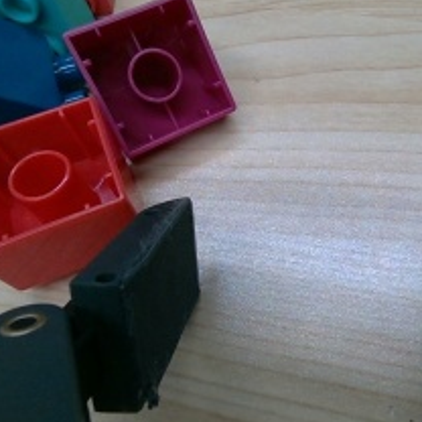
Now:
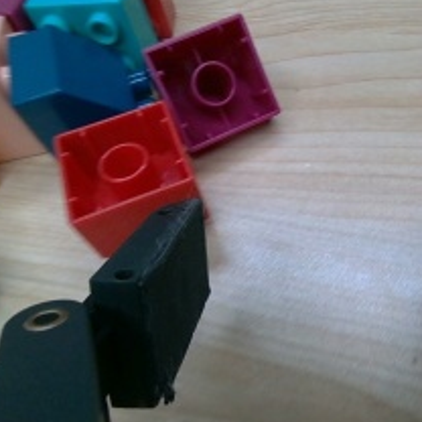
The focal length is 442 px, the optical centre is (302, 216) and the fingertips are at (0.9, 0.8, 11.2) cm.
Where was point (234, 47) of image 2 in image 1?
[180, 31]
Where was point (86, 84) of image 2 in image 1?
out of view
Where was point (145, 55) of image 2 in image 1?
[67, 40]
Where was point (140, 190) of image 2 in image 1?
[60, 213]
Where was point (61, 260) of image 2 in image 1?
out of view
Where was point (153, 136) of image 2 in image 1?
[77, 143]
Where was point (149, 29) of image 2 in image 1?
[82, 3]
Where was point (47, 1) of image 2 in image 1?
out of view
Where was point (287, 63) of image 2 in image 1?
[245, 49]
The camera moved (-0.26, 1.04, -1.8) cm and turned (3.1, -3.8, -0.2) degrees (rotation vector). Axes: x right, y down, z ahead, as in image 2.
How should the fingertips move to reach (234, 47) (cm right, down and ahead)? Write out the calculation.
Match in image 1: (180, 31)
Lens distortion: small
Without the rotation = (180, 31) rotated by (-3.1, 3.8, 0.2) degrees = (214, 61)
Disparity in x = 214 - 234 = -20 px
Pixels from centre = 214 - 302 = -88 px
Depth = (focal length * move right - pixels from centre * move ahead) / disparity = (442 * (-0.26) - (-88) * (-1.8)) / (-20) = (-114.92 - 158.4) / (-20) = -273.32 / (-20) = 13.7 cm
Right of the camera = (x - centre x) * depth / focal length = (234 - 302) * 13.7 / 442 = -2.1 cm
Down from the camera = (y - centre y) * depth / focal length = (47 - 216) * 13.7 / 442 = -5.2 cm
From the fingertips = (right, down, depth) - fingertips = (-2.1, -5.2, 13.7) - (0.9, 0.8, 11.2) = (-3.0, -6.0, 2.5) cm
Would closing now pinch that exact spot? no
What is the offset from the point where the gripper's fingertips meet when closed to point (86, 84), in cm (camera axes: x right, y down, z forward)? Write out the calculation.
Match in image 1: out of view, so can't triangulate
Depth ≈ 12.6 cm
Right of the camera = (x - centre x) * depth / focal length = (86 - 302) * 12.6 / 442 = -6.2 cm
Down from the camera = (y - centre y) * depth / focal length = (84 - 216) * 12.6 / 442 = -3.8 cm
From the fingertips = (right, down, depth) - fingertips = (-6.2, -3.8, 12.6) - (0.9, 0.8, 11.2) = (-7.1, -4.6, 1.4) cm
Would closing now pinch that exact spot? no
